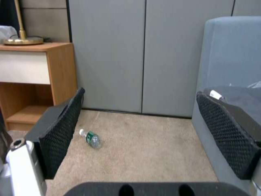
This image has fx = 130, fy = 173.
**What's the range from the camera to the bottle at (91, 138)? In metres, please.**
0.751

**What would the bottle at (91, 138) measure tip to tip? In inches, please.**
6.1

